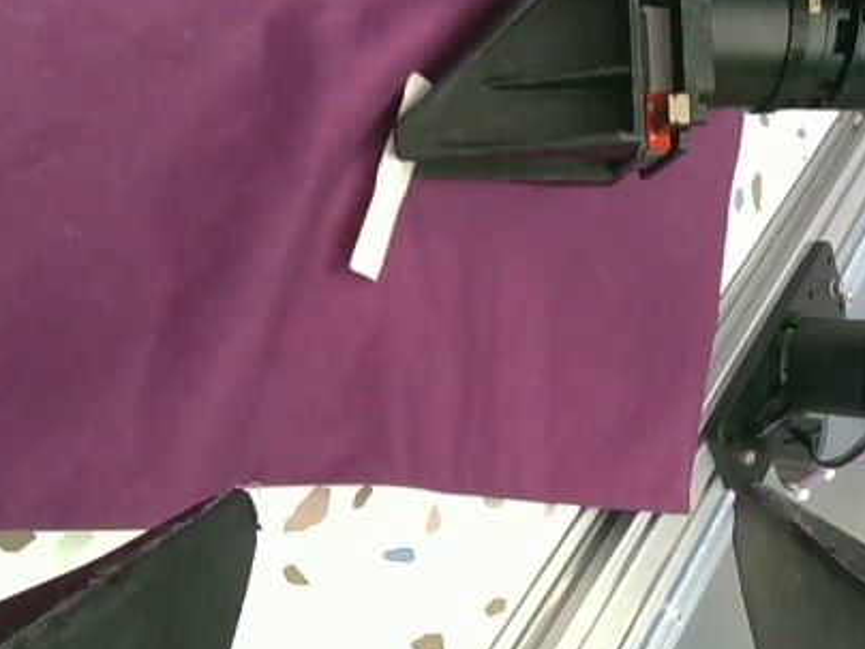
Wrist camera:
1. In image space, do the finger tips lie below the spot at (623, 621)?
No.
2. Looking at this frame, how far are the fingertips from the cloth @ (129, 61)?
Distance is 16.8cm.
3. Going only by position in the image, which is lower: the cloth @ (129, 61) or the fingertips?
In the image, the fingertips appear lower than the cloth @ (129, 61).
